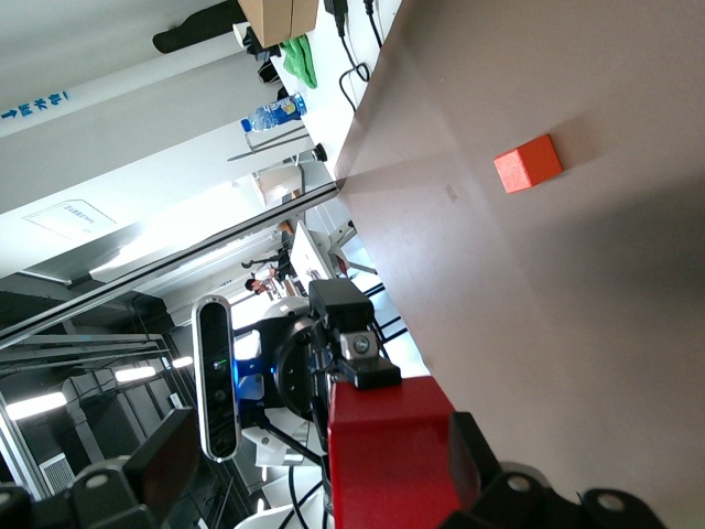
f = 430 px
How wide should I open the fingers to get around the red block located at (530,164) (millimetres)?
Something like 47 millimetres.
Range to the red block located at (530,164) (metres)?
Close to 0.491 metres.
